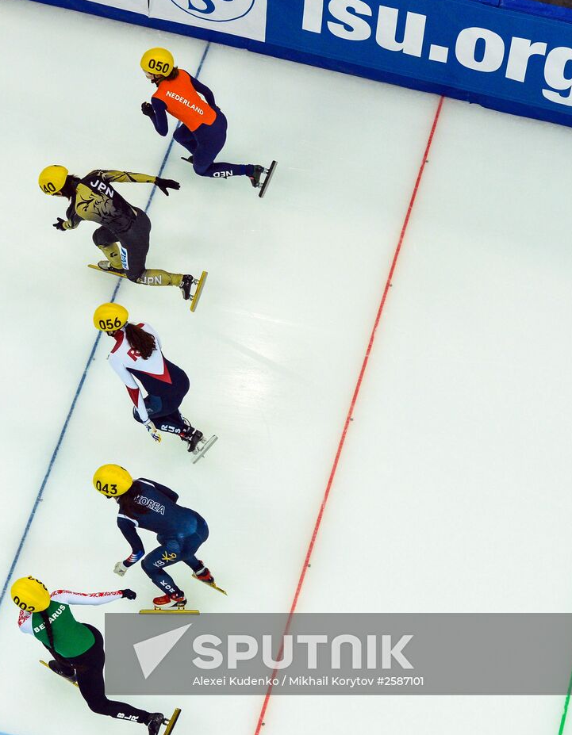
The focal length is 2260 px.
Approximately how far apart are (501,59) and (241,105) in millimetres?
2280

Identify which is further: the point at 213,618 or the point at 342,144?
the point at 342,144

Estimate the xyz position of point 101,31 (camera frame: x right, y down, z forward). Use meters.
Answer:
(-1.55, -2.84, 19.09)

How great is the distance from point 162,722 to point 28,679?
43.5 inches

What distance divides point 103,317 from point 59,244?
10.5 feet

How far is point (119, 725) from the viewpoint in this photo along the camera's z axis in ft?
47.4

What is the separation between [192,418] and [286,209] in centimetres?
229

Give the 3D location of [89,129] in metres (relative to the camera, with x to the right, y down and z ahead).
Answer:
(-1.59, -1.92, 18.29)

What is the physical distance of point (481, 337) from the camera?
16.6 meters

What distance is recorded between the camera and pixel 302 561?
15223 mm

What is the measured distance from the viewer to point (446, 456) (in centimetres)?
1583

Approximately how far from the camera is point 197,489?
51.5 ft

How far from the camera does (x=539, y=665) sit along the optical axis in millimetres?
14657

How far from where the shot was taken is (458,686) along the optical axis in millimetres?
14541

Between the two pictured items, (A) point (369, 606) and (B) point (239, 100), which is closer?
(A) point (369, 606)

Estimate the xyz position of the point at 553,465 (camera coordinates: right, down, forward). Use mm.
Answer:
(1862, 685, 15738)

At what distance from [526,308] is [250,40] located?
3.55 metres

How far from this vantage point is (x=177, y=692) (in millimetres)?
14629

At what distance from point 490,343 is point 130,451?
9.12 feet

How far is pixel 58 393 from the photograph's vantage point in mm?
16346
